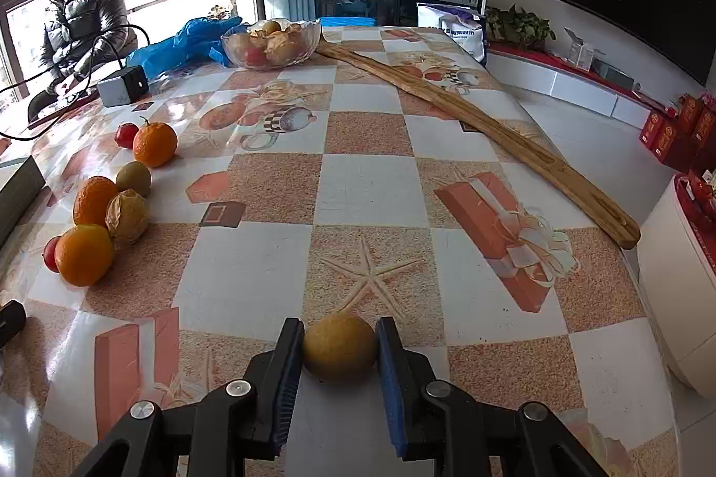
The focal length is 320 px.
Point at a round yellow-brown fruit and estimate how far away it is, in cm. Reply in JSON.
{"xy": [340, 347], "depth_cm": 9.8}
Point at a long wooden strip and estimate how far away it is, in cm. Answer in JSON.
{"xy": [483, 124], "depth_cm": 22.1}
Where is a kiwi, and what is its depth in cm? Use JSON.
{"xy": [134, 178], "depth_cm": 17.4}
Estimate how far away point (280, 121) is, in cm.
24.2
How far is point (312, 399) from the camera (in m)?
0.111
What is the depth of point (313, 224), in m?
0.168
